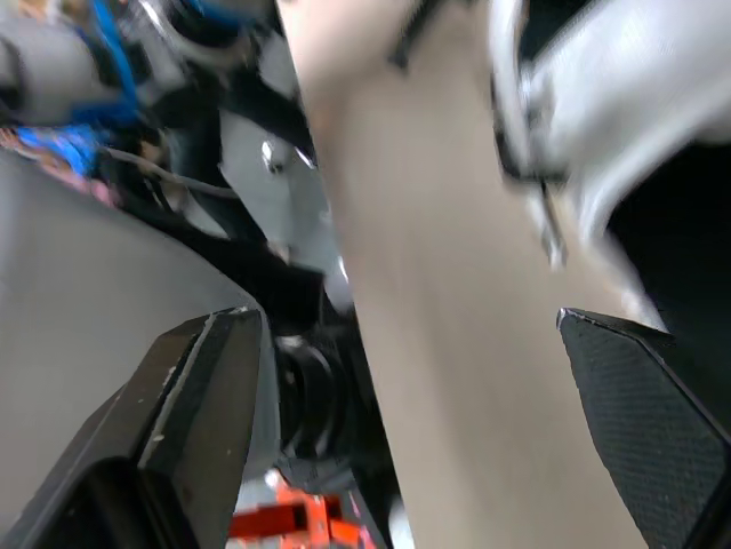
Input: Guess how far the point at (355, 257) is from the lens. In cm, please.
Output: 28.0 cm
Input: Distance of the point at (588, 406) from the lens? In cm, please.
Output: 9.1 cm
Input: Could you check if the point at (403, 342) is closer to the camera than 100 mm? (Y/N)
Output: N
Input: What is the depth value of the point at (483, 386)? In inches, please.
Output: 7.7 in
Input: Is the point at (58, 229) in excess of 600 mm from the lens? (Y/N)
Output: N
